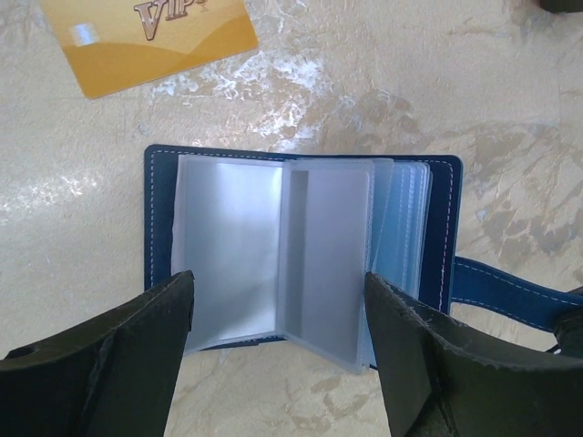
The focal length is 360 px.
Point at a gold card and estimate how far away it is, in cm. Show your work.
Pixel: (120, 45)
Edges: (63, 49), (249, 49)
Size in pixels = 249 - 63 = 186 px
Physical size ≈ 8.2 cm
Depth = focal length * physical size / size in pixels = 360 * 8.2 / 186 = 15.9 cm
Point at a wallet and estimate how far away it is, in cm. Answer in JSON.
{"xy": [280, 234], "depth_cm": 18.6}
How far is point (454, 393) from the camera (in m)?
0.07
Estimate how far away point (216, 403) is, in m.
0.19
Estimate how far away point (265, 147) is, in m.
0.18
